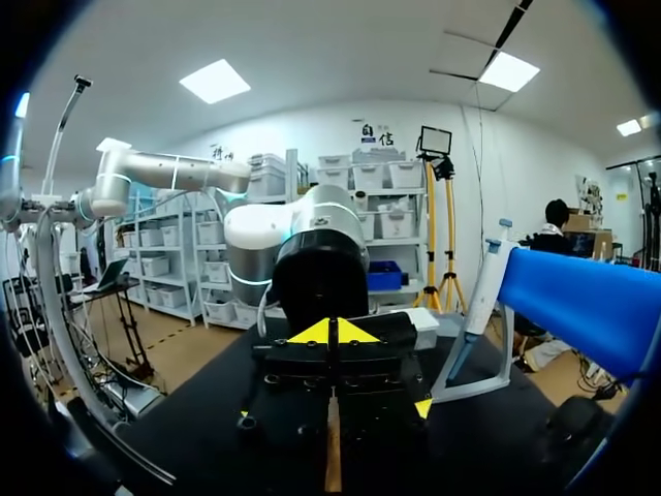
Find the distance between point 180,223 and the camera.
Around 2.00m
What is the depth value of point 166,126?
Around 2.12m
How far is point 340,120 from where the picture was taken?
Around 2.29m
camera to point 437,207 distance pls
Around 2.15m
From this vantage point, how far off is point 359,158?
Around 2.27m
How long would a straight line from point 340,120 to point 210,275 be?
Around 2.32m
